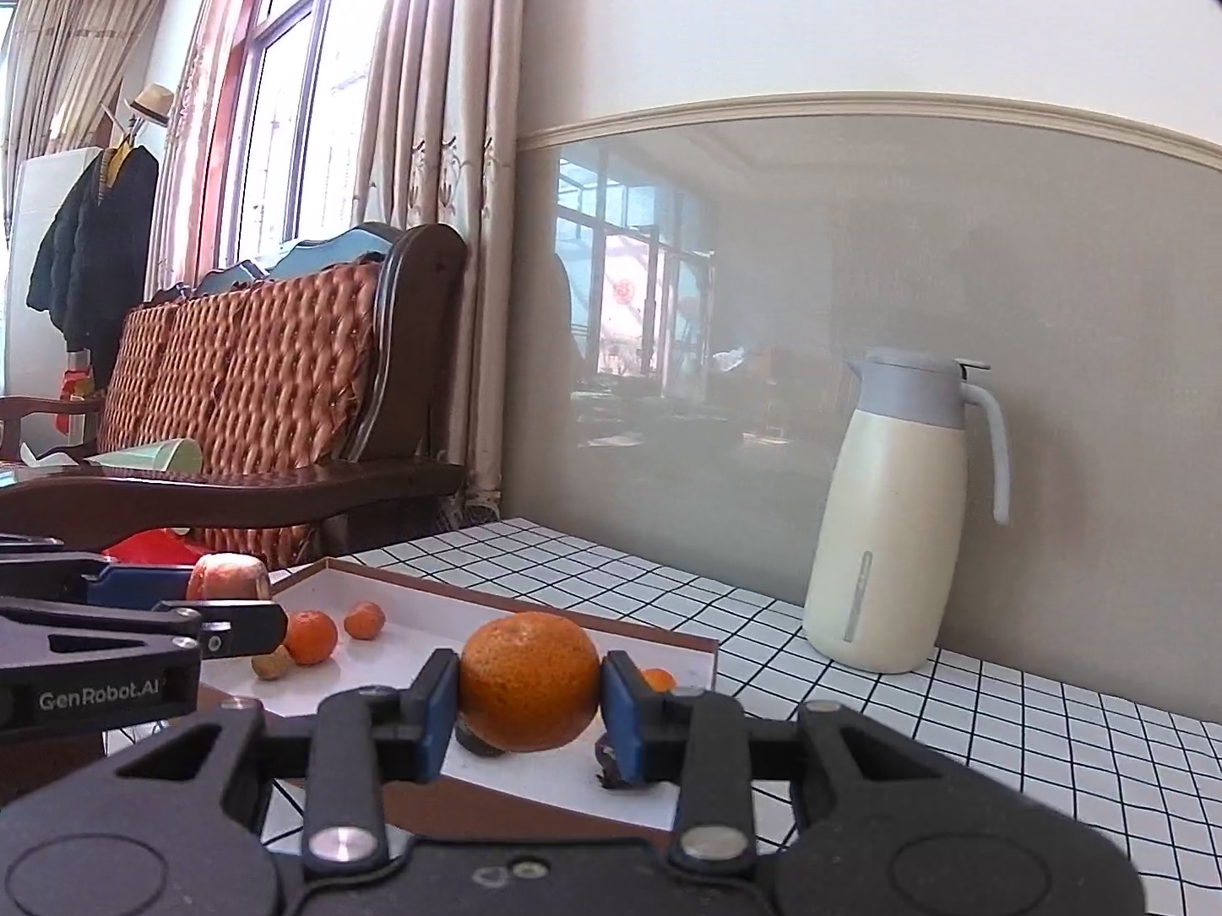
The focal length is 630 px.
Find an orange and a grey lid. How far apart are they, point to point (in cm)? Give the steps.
Orange: at (529, 668), depth ≈ 13.2 cm
Grey lid: at (886, 355), depth ≈ 44.7 cm
Gap in the image plane ≈ 33.4 cm
Depth gap = 44.7 − 13.2 = 31.5 cm
Distance = √(gap in the image plane² + depth gap²) = √(33.4² + 31.5²) = 45.9 cm
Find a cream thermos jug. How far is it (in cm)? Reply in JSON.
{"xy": [886, 554], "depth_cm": 45.2}
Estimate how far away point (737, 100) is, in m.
0.60
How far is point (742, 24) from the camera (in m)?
0.58
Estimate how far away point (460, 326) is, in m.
0.86
